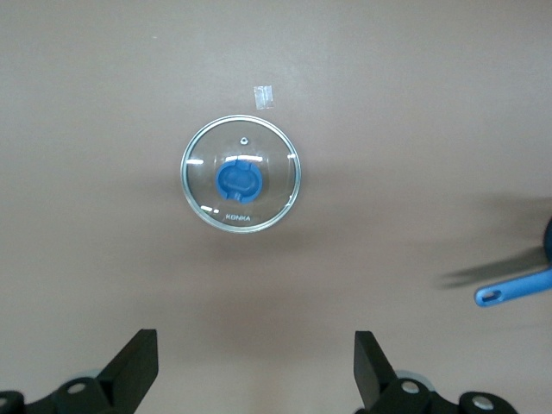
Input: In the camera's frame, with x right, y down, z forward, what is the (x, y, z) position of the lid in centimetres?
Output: (-5.4, -5.6, 46.8)
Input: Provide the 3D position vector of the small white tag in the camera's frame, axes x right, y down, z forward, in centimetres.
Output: (-2.0, -15.9, 45.0)
